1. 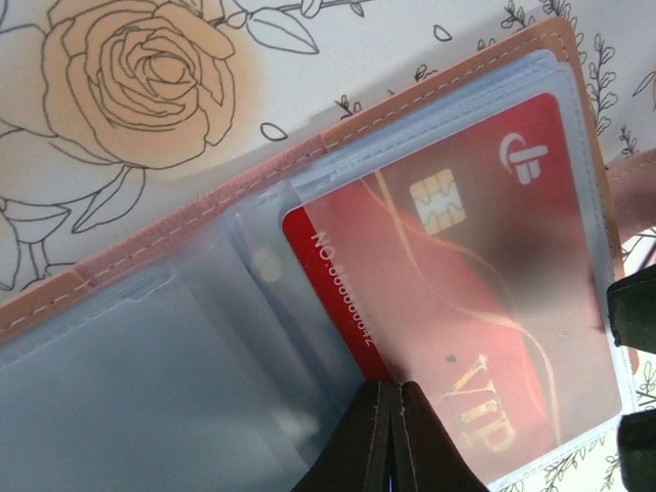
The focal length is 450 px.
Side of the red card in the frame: right.
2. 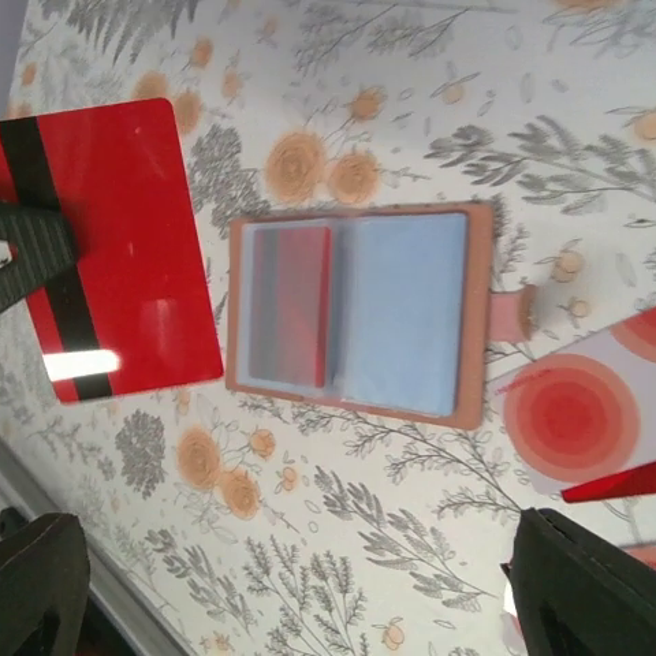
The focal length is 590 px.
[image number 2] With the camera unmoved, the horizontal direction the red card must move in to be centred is right.
